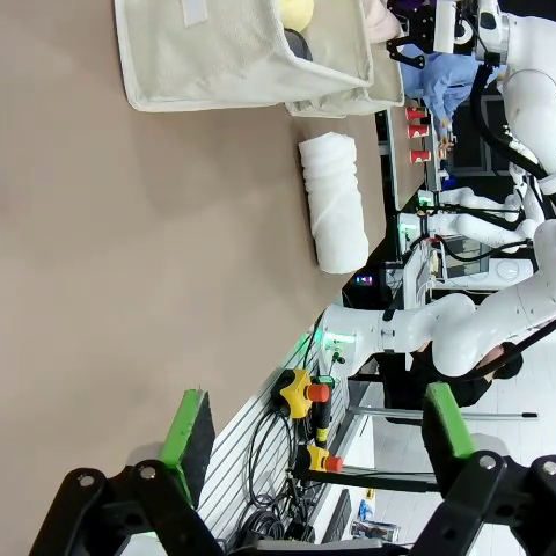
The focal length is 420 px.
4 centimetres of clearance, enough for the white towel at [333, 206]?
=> no
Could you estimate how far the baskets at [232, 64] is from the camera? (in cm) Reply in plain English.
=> The camera sees the baskets at [232, 64] at a depth of 25.9 centimetres.
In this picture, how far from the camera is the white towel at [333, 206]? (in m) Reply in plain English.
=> The white towel at [333, 206] is at a depth of 0.596 metres.
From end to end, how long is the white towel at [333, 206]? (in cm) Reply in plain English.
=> The estimated length of the white towel at [333, 206] is 20.8 centimetres.
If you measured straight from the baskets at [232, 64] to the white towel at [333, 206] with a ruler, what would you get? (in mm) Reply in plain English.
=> Taking depth into account, the baskets at [232, 64] and the white towel at [333, 206] are 350 millimetres apart.
